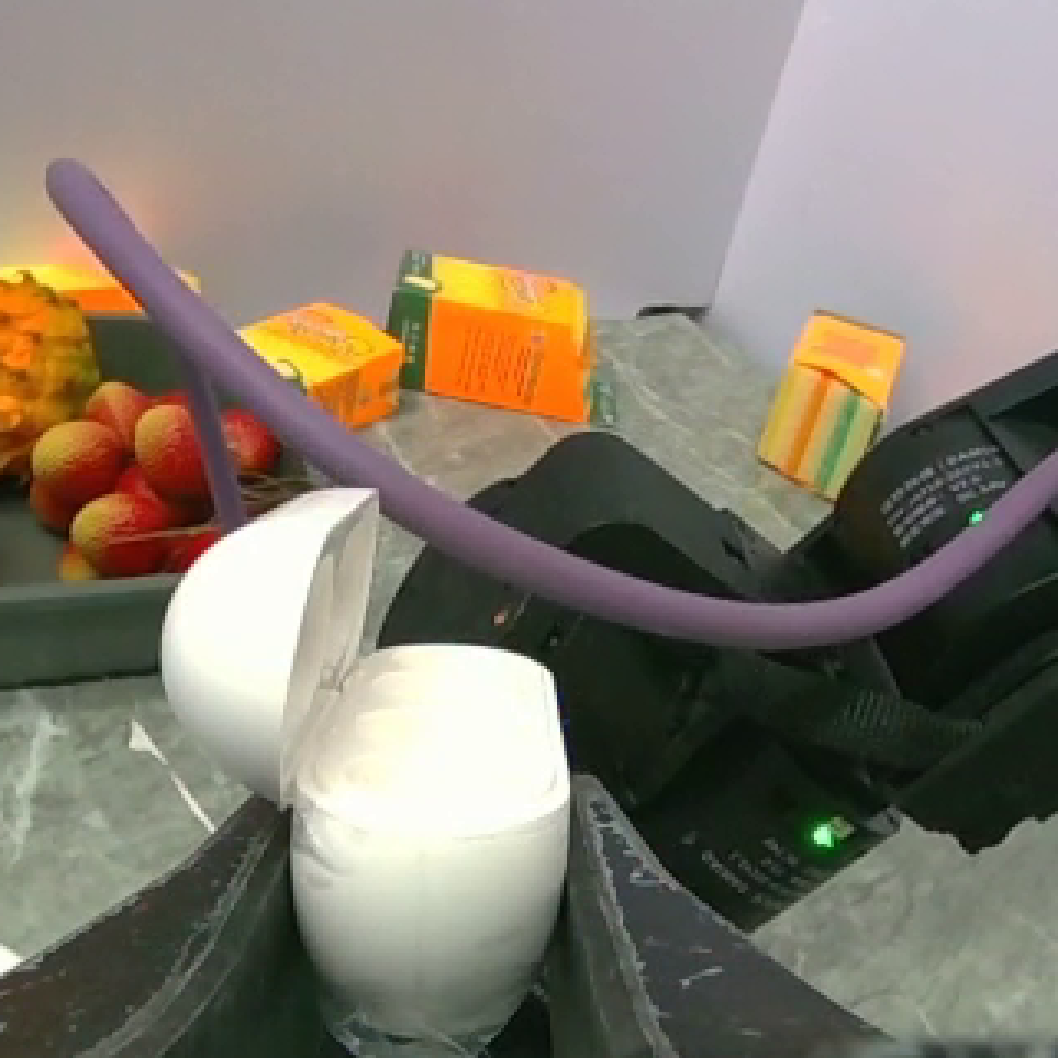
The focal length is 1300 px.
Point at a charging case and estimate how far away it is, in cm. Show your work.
Position in the image: (413, 756)
Opposite edges: (264, 514), (526, 994)
Span in the image = √((526 - 264)² + (994 - 514)²) = 547 px
Actual span ≈ 4.8 cm
Depth = focal length × actual span / span in the image = 1300 × 4.8 / 547 = 11.4 cm
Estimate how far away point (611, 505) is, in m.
0.24
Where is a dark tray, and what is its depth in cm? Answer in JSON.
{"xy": [11, 631], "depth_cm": 52.3}
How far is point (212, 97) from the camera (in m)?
0.75
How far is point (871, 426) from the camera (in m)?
0.80
